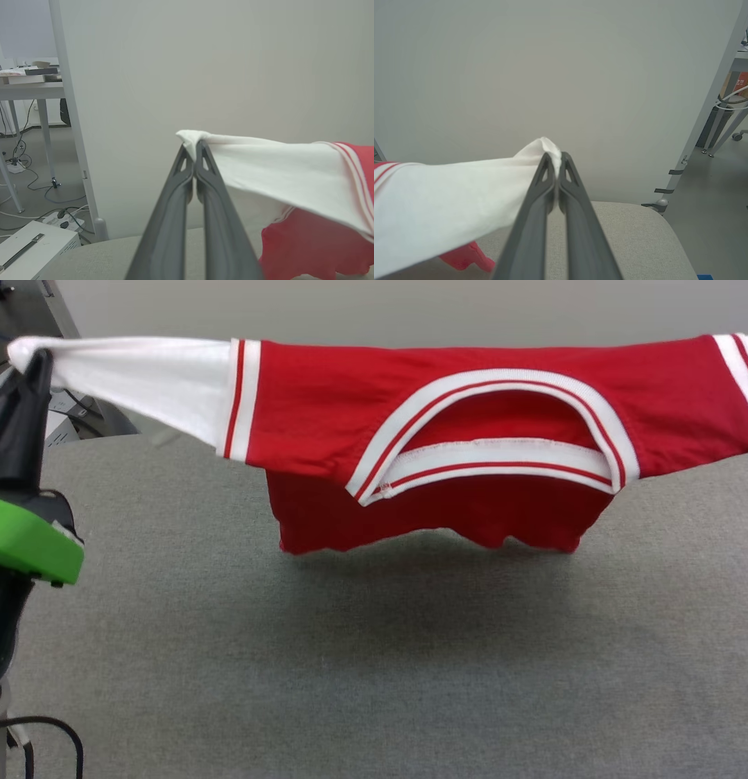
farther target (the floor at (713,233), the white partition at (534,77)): floor
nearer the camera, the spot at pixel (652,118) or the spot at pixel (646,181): spot at pixel (652,118)
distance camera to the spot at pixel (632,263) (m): 0.40
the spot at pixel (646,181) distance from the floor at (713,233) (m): 0.52
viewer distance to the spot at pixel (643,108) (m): 0.52
